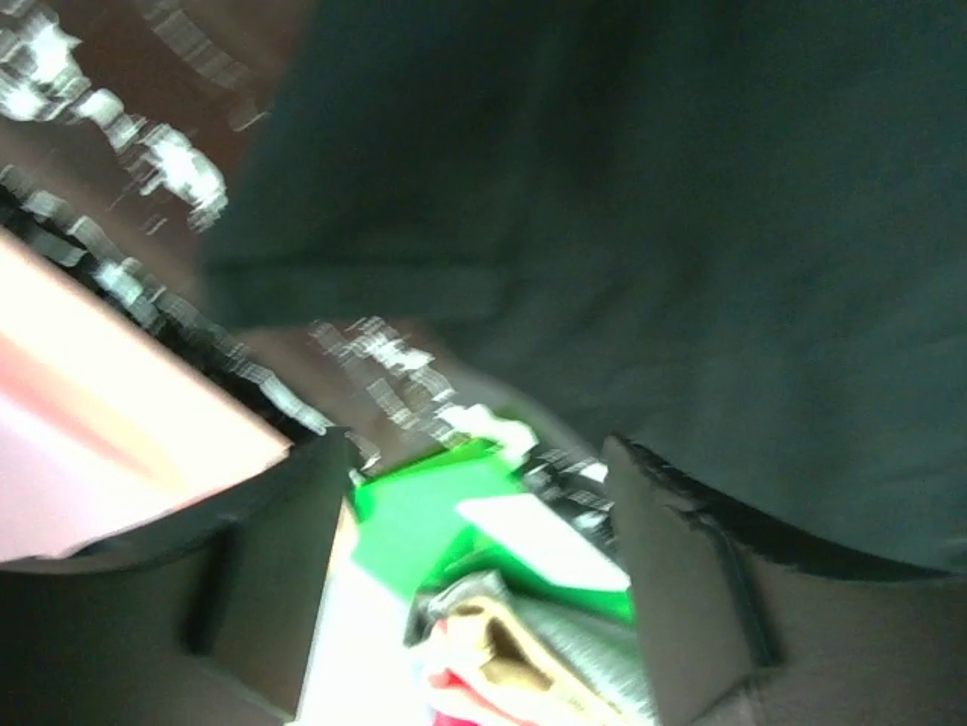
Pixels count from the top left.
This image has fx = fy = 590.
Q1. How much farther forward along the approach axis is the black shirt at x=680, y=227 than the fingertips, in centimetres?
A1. 4.0 cm

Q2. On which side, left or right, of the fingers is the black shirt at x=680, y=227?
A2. Right

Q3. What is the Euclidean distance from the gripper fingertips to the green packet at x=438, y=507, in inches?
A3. 6.3 in

